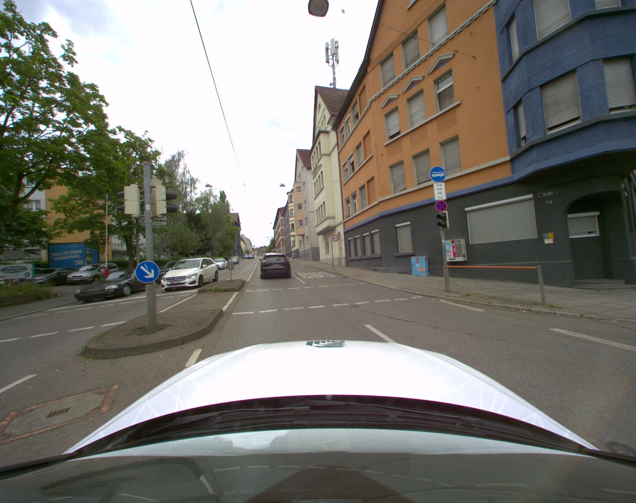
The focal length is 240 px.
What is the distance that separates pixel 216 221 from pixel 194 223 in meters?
13.9

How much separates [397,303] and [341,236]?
16285mm

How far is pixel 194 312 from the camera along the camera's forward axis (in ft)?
19.3

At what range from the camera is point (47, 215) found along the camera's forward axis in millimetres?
22495

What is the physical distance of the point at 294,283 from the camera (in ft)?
41.5

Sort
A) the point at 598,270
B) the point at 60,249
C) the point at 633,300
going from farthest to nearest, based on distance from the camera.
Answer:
1. the point at 60,249
2. the point at 598,270
3. the point at 633,300

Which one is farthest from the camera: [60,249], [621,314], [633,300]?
[60,249]

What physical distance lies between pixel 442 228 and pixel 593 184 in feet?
17.2

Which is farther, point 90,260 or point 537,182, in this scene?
point 90,260

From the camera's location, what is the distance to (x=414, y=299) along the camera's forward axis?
7.73 m

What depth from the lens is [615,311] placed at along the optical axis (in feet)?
18.2

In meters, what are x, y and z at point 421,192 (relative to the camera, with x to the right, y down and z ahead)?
(5.41, -3.11, 13.01)

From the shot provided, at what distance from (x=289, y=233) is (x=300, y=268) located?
40973mm

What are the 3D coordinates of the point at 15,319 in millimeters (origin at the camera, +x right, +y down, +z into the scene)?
(-11073, 2458, 8583)

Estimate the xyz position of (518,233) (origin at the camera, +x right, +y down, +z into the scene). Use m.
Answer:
(8.00, -0.68, 9.72)

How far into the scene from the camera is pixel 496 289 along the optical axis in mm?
8355

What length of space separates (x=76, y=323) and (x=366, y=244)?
1589cm

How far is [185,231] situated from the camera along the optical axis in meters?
32.0

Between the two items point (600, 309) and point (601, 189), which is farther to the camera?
point (601, 189)

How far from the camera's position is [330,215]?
2475cm

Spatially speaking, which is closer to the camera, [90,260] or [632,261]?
[632,261]

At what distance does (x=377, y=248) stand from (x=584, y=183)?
33.5 feet

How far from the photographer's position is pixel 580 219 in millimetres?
8948
